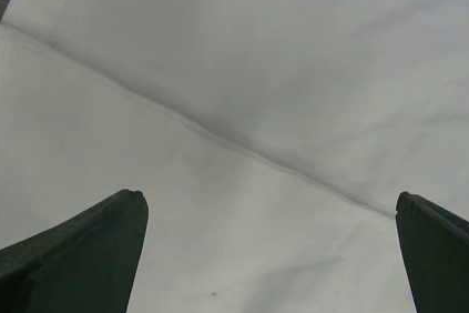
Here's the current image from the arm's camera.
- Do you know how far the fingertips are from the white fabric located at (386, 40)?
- Close to 0.138 m.
